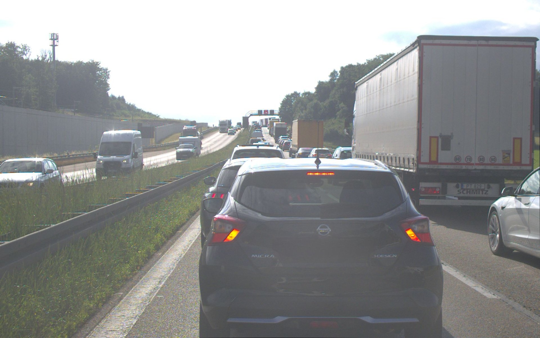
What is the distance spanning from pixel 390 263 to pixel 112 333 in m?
2.75

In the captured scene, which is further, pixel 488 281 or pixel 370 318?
pixel 488 281

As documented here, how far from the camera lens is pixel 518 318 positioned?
29.2ft

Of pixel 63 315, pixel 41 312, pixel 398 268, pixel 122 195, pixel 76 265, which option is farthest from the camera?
pixel 122 195

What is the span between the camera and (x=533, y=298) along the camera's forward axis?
10.1 m

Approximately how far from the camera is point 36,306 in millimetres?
7497

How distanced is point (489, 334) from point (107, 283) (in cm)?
412

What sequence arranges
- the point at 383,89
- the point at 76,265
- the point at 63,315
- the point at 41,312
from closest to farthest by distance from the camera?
the point at 41,312 < the point at 63,315 < the point at 76,265 < the point at 383,89

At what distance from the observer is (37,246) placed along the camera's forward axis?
8.97 metres

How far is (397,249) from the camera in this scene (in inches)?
255

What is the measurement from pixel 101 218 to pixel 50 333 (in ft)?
16.4

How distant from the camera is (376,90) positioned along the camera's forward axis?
101 feet

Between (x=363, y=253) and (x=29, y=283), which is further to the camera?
(x=29, y=283)

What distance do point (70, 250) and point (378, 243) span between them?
16.7 feet

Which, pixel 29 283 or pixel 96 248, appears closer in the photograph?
pixel 29 283

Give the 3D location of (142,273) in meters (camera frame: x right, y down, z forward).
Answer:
(-1.57, 1.34, 12.06)

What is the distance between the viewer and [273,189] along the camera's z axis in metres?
6.63

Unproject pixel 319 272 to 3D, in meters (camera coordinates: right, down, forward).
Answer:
(0.34, 0.71, 6.45)

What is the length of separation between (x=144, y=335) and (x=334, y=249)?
2.25m

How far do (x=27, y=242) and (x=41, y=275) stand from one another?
1.18ft

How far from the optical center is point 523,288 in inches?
427

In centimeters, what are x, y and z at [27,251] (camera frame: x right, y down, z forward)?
(-213, 76, 852)

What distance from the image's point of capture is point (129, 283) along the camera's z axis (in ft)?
36.6
